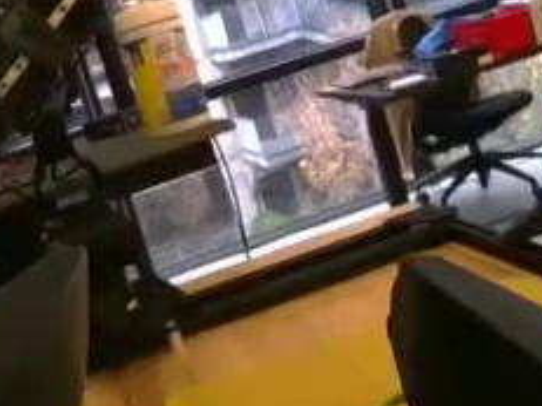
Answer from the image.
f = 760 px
<question>Is pixel <400, 346> nearer to the camera than pixel <261, 59>, or the other way round?</question>
<answer>Pixel <400, 346> is closest.</answer>
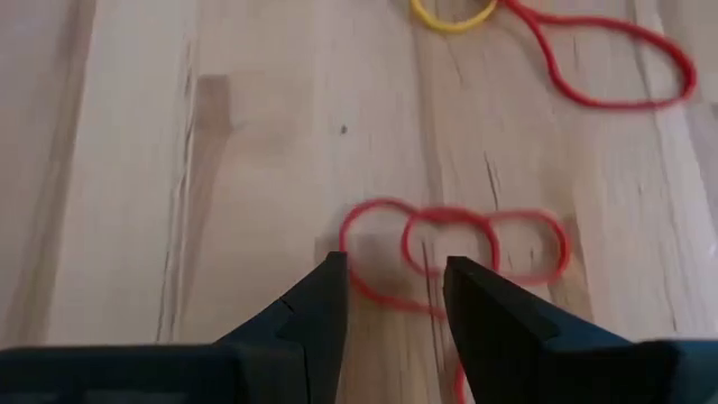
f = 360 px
<question>Is pixel <18, 339> nearer to the camera than pixel <39, 44>, or the other way round?</question>
<answer>Pixel <18, 339> is closest.</answer>
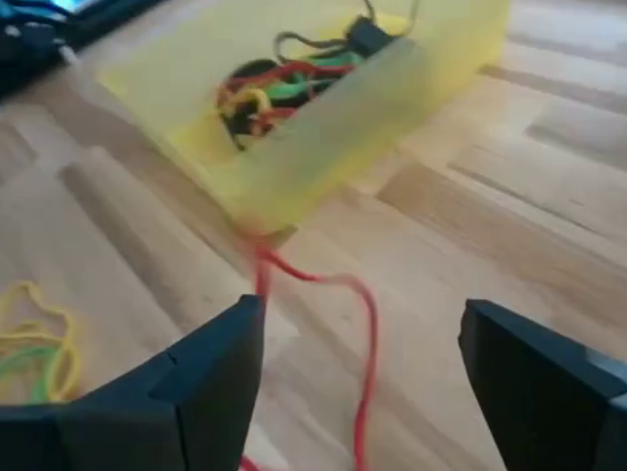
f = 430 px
<question>Is pixel <302, 95> nearer to the camera than the yellow bin located at <427, 63>, or the other way round?</question>
<answer>The yellow bin located at <427, 63> is closest.</answer>
